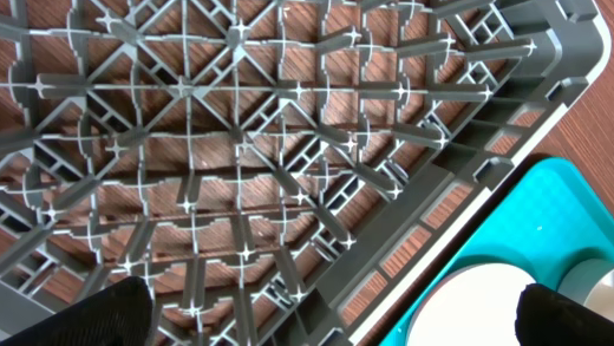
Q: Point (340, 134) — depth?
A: about 322 mm
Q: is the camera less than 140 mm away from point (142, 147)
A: no
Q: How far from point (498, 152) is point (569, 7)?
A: about 132 mm
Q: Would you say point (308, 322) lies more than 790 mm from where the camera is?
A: no
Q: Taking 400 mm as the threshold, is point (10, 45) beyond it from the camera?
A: no
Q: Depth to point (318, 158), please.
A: about 350 mm
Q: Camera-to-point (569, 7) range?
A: about 297 mm
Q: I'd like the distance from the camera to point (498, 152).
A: about 323 mm
